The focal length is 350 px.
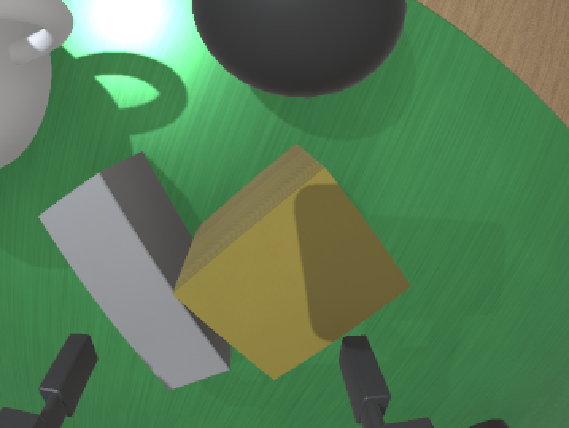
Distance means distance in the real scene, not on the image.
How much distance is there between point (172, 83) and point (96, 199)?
0.203ft

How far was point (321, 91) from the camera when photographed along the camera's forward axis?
0.10 m

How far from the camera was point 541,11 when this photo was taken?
3.080 feet

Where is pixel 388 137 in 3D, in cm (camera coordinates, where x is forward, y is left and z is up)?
(14.7, -4.6, 3.5)

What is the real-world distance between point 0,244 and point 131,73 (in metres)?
0.12

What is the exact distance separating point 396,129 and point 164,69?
102mm

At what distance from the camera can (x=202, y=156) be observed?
14.3 centimetres

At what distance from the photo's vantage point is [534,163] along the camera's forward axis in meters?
0.16

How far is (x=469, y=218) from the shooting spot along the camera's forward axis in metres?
0.16

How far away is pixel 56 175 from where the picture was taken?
0.14 meters

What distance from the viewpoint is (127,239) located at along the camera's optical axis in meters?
0.10

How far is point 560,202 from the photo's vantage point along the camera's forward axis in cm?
16.6

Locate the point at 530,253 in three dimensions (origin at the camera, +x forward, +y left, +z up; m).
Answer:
(0.175, -0.152, -0.019)

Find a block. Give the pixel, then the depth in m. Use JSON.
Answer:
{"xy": [286, 266], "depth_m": 0.097}
